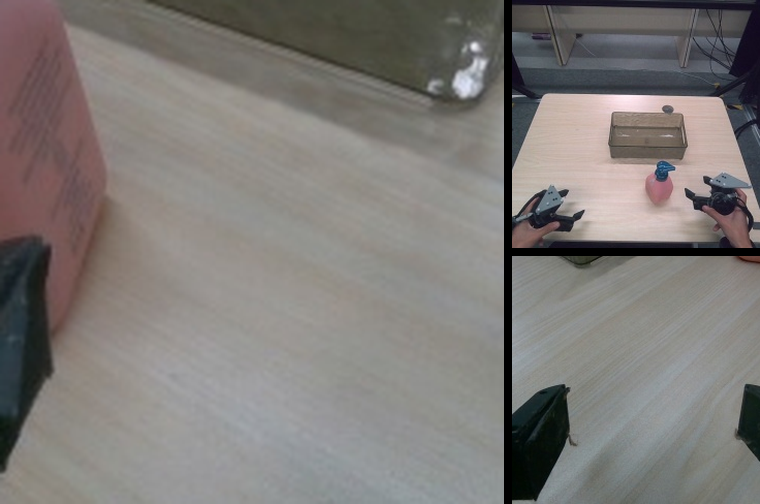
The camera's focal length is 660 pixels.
Judging by eye, the point at (73, 456) is 15.7cm from the camera.
Looking through the camera, the point at (201, 408) is about 16.3cm away.
Of the two, the point at (359, 396) and the point at (435, 171), the one nearest the camera is the point at (359, 396).
Judging by eye, the point at (402, 58) is 21.9cm from the camera.
The point at (374, 308) sits 17.9cm from the camera.
The straight-line distance between the point at (435, 171) and the point at (201, 408) is 10.4cm.
